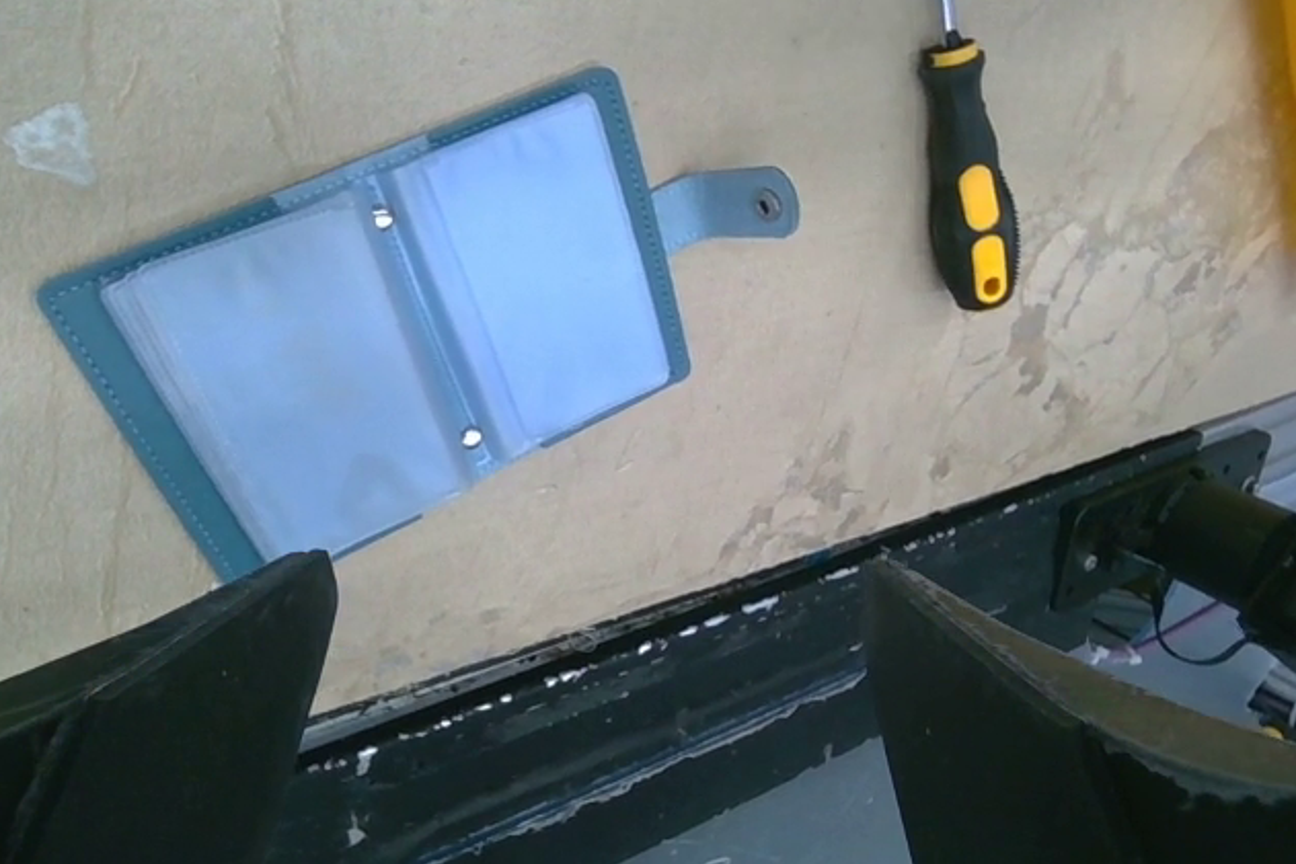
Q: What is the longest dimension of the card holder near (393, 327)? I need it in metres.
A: 0.191 metres
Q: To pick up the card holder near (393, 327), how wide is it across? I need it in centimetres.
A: 9.8 centimetres
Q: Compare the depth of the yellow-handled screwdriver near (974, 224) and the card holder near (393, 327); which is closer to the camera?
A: The card holder
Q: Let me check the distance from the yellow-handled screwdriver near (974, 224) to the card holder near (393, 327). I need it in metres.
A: 0.213 metres
